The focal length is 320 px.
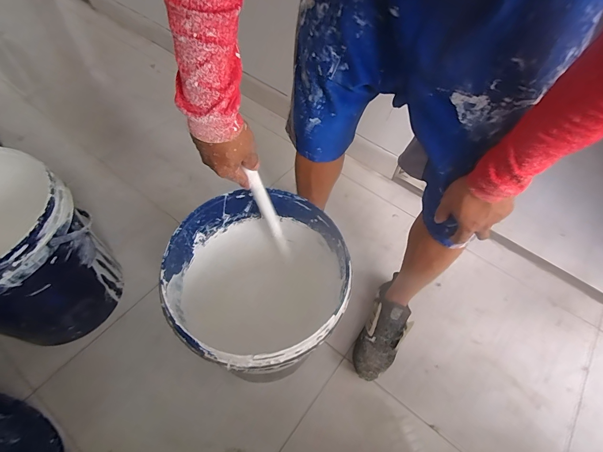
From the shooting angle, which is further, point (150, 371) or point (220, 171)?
point (150, 371)

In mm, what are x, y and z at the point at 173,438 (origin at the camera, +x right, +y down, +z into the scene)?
(-278, 460, 697)

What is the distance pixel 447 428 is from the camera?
74.0cm

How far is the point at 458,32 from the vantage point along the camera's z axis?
1.271ft

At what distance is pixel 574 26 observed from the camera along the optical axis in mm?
355

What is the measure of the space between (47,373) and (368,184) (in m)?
1.018

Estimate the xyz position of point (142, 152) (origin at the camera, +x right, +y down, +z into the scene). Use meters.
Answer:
(-0.561, -0.258, 1.137)

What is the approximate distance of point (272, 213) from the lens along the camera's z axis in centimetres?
58.1

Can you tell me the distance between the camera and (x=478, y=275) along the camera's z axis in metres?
0.907

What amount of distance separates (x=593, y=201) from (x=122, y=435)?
1.508 m

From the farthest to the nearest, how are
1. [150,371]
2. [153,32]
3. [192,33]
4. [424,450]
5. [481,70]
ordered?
[153,32]
[150,371]
[424,450]
[481,70]
[192,33]

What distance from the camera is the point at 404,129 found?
1.071 meters

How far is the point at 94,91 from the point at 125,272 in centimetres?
116.2

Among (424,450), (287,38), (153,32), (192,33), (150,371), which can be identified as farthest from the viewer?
(153,32)

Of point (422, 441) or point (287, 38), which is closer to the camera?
point (422, 441)

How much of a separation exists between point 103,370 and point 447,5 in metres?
0.958

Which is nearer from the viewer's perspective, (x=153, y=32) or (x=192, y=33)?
(x=192, y=33)

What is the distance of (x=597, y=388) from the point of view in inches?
31.67

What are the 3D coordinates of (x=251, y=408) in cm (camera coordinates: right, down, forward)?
(-11.4, 41.3, 72.9)

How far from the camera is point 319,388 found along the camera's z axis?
76.4 cm

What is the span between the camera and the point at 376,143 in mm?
1093

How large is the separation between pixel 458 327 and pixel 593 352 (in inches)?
14.59

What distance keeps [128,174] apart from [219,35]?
2.996 feet
